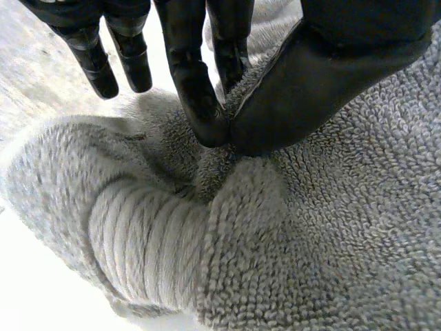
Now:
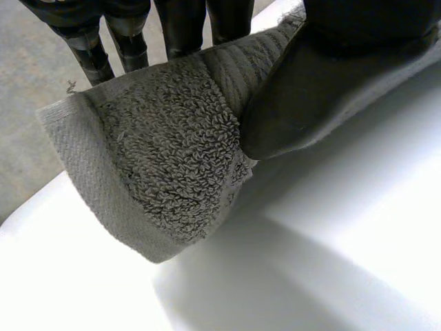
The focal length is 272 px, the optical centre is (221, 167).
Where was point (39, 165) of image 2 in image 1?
out of view
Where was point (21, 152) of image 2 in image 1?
out of view
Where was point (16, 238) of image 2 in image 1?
out of view
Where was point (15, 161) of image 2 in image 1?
out of view
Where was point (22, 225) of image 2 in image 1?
out of view
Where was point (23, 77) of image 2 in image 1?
out of view
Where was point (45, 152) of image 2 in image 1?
out of view
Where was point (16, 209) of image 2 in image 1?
out of view
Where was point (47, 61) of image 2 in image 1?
out of view
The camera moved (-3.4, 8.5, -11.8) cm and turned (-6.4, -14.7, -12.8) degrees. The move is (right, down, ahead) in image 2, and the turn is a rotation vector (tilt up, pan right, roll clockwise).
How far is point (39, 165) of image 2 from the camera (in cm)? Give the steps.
In image 1: out of view, so can't triangulate
Depth by eye ≈ 61.0 cm
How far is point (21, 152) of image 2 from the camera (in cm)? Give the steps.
In image 1: out of view, so can't triangulate
Depth by eye ≈ 58.6 cm
